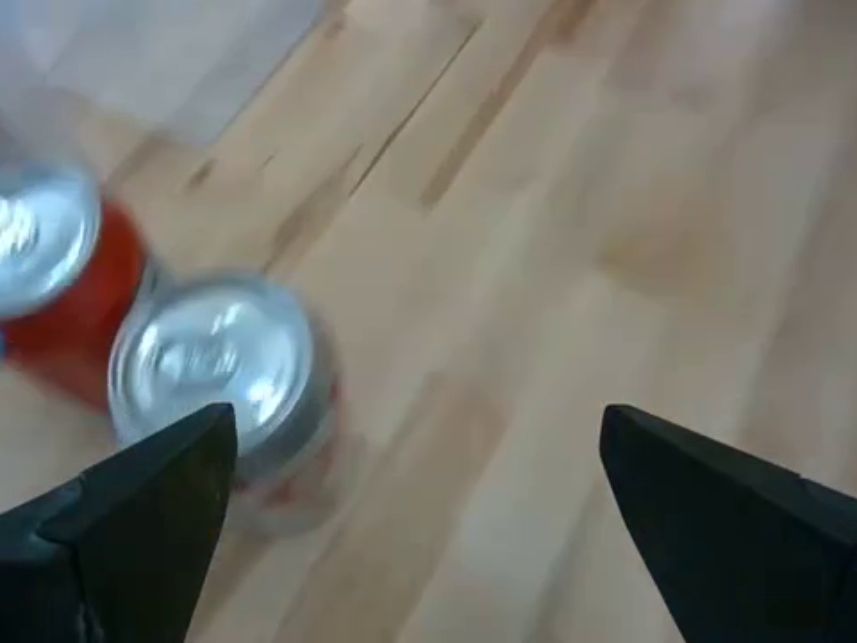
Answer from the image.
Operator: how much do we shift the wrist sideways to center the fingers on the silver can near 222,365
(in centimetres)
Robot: 4.9 cm to the left.
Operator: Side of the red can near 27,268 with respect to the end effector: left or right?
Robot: Left.
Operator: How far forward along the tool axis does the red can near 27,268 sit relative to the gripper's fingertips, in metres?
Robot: Roughly 0.065 m.
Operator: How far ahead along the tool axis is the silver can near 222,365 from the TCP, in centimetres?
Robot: Roughly 4.4 cm.
